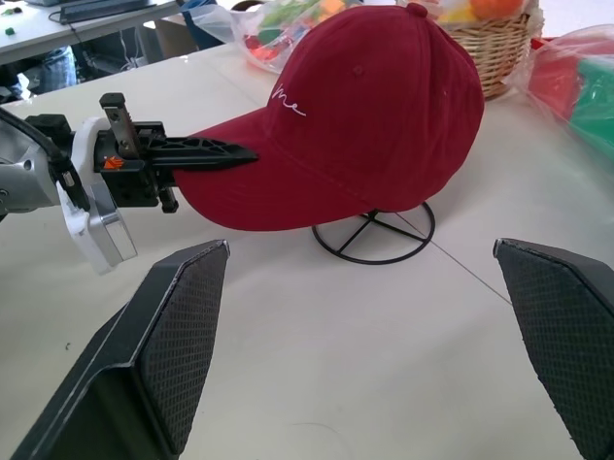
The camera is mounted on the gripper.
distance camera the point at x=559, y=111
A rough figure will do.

0.45 meters.

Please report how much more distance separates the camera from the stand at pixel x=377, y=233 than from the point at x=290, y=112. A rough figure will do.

0.10 meters.

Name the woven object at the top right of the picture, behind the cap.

A wicker basket.

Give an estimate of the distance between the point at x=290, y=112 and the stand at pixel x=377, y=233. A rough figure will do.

0.16 meters.

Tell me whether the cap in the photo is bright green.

No, the cap is dark red.

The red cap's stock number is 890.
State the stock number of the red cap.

The red cap's stock number is 890.

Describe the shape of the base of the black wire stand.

The base of the stand is a round ring.

